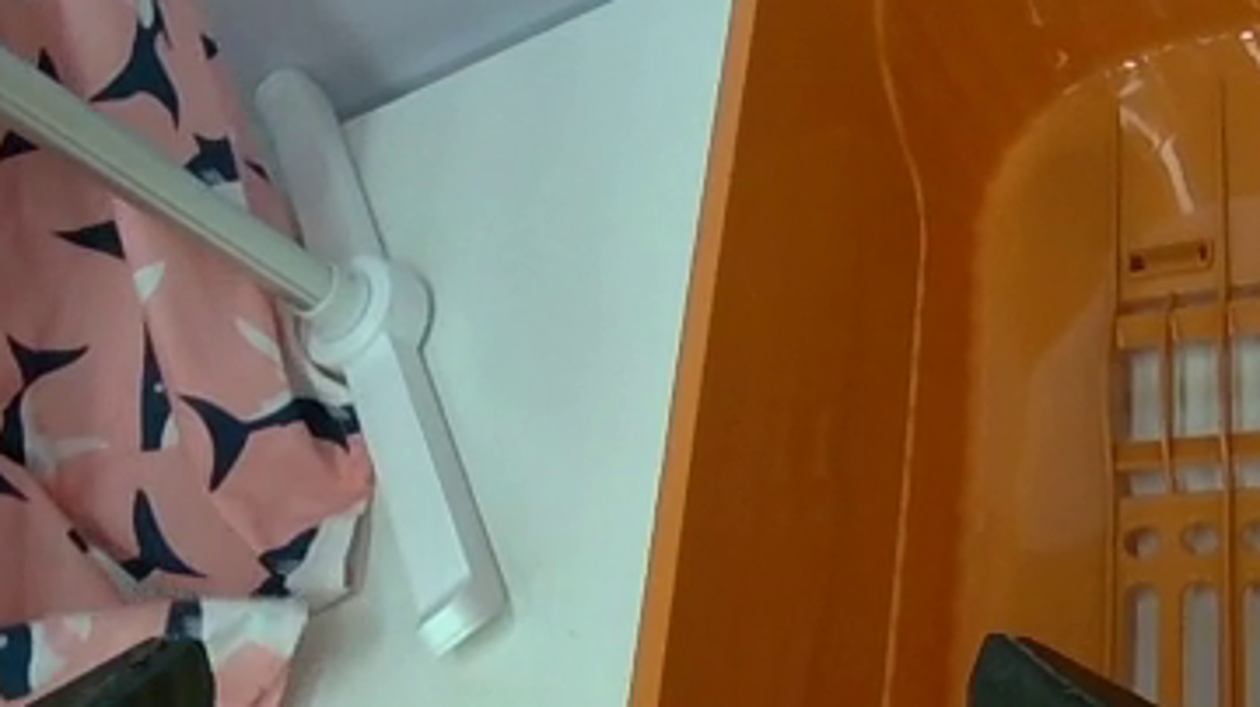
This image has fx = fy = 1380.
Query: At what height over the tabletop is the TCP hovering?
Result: The drop is 28.8 centimeters.
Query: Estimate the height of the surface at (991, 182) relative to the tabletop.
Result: Its height is 3.3 centimeters.
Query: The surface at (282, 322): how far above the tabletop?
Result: It's 4.2 centimeters up.
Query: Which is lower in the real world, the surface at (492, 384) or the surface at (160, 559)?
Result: The surface at (492, 384) is lower.
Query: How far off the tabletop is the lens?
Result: The camera is at 40.8 centimeters.
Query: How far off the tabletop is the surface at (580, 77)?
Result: Its height is 0.0 centimeters.
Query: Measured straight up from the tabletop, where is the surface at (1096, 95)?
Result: Its height is 2.9 centimeters.
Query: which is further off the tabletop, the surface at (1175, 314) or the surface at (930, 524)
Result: The surface at (930, 524) is higher.
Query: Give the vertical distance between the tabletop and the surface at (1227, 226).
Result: Its height is 1.9 centimeters.
